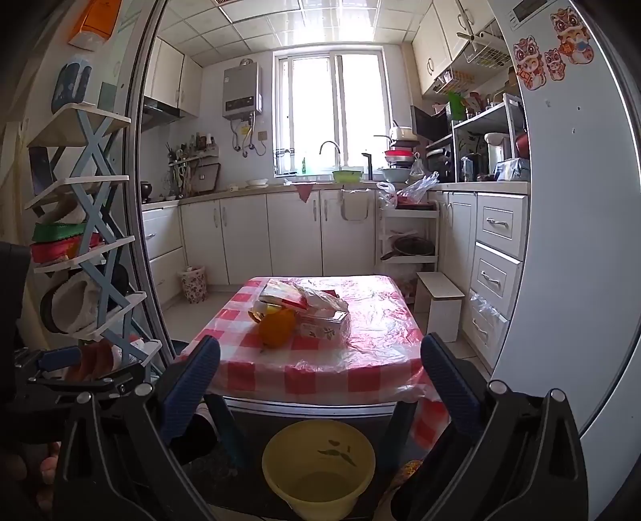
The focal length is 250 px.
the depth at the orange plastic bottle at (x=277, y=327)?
approx. 47.8 centimeters
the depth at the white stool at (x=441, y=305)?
approx. 103.9 centimeters
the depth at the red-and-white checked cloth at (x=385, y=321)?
approx. 54.8 centimeters
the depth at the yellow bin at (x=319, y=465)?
approx. 49.0 centimeters
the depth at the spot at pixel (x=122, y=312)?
approx. 44.9 centimeters
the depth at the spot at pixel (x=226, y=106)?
approx. 172.7 centimeters
